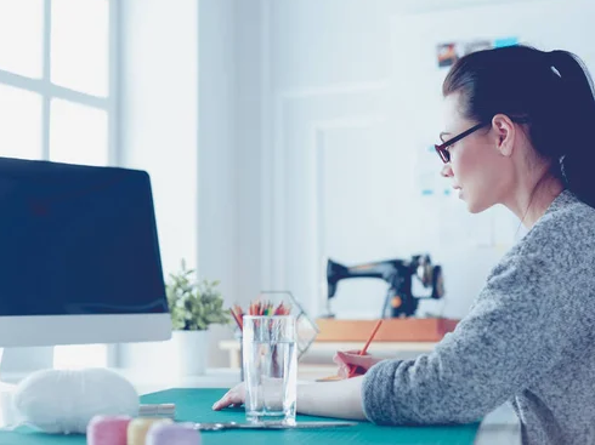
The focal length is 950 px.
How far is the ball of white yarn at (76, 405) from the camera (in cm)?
109.2
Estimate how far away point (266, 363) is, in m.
1.198
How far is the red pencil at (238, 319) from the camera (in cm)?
193.2
